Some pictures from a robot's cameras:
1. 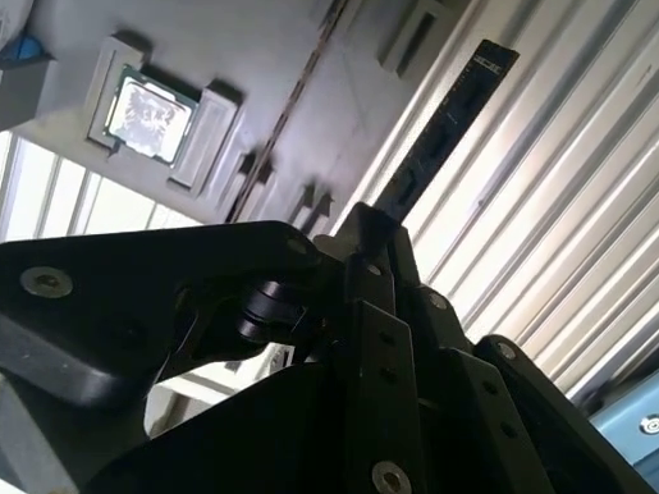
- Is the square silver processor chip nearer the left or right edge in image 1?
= left
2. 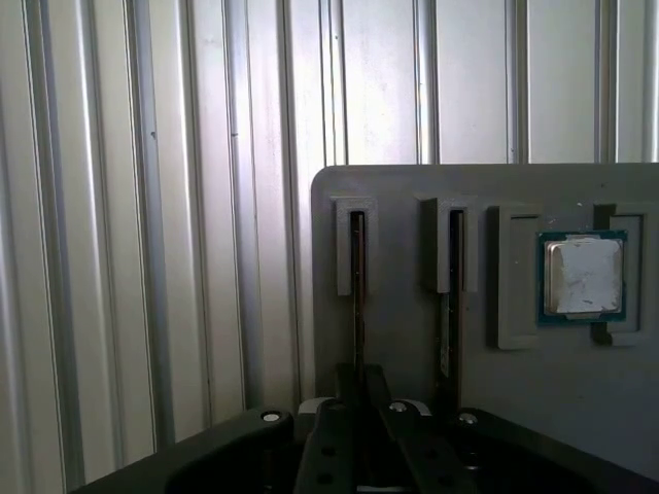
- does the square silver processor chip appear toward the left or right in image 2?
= right
